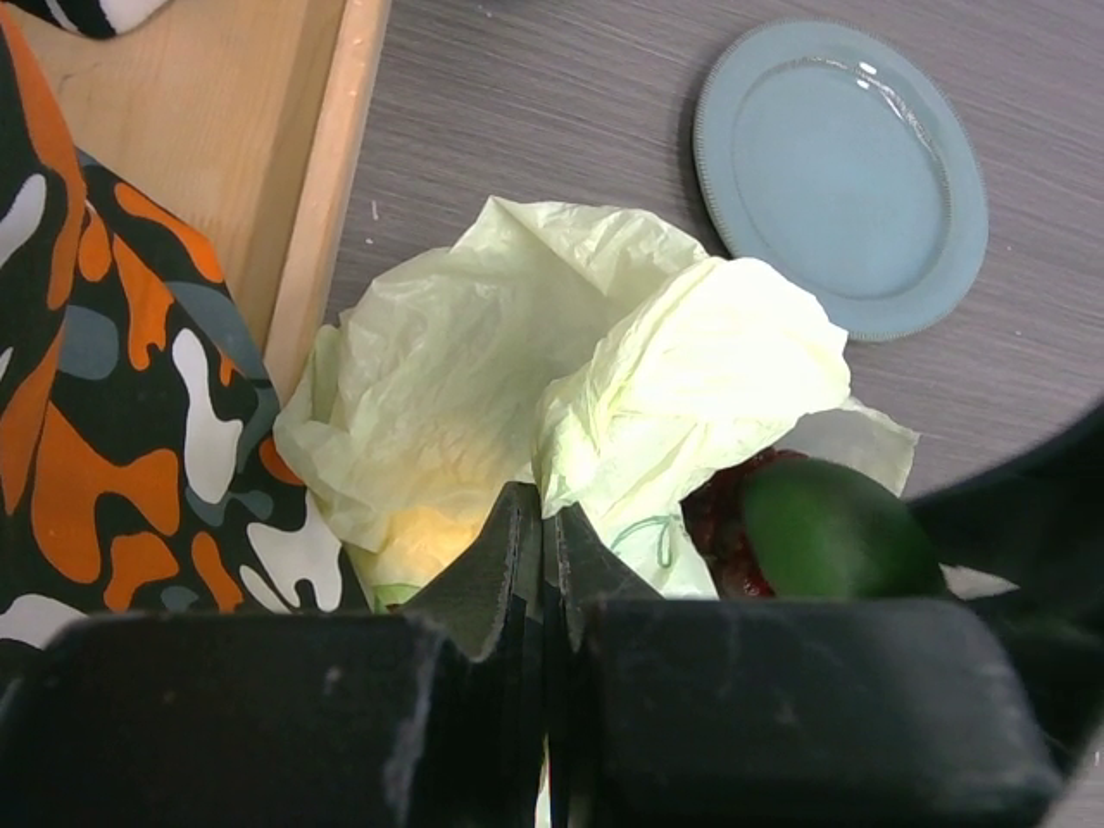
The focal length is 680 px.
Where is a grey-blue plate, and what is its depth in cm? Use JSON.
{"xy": [840, 176], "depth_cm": 43.6}
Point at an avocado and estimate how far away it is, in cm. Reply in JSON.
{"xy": [830, 533], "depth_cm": 23.3}
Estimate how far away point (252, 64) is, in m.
0.338
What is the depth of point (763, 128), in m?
0.424
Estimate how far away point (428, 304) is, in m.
0.194
